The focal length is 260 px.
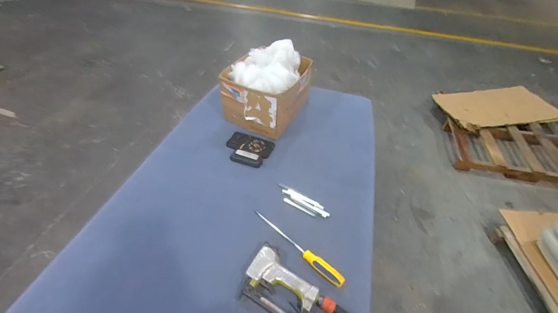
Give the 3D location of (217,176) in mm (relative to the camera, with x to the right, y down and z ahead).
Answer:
(-196, 64, 833)

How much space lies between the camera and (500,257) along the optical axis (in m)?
1.413

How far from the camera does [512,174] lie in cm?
179.1

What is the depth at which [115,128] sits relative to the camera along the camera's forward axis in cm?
205.2

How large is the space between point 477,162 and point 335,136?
61.08 inches

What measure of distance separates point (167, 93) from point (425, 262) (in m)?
2.366

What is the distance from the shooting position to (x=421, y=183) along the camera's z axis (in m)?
1.771

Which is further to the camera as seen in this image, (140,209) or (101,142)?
(101,142)

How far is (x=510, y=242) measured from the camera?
1.409 meters

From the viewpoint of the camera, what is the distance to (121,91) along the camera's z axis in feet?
7.698

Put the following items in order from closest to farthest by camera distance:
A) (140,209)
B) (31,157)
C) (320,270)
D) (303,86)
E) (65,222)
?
(320,270), (140,209), (303,86), (65,222), (31,157)

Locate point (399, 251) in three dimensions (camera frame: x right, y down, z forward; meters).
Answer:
(0.666, 0.529, 1.440)

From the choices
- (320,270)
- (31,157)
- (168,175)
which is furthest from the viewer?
(31,157)

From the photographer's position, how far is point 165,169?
852mm

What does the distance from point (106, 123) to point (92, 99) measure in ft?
1.296

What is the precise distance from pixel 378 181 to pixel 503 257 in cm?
74.5

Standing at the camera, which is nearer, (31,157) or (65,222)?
(65,222)

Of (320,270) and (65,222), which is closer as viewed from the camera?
(320,270)

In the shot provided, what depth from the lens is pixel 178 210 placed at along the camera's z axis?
2.437ft

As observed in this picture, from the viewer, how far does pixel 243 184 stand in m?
0.815

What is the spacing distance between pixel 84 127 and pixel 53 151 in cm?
27.3

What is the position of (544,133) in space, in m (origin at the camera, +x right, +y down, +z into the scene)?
(2.008, -0.172, 1.972)

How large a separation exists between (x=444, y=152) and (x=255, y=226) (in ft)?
6.281
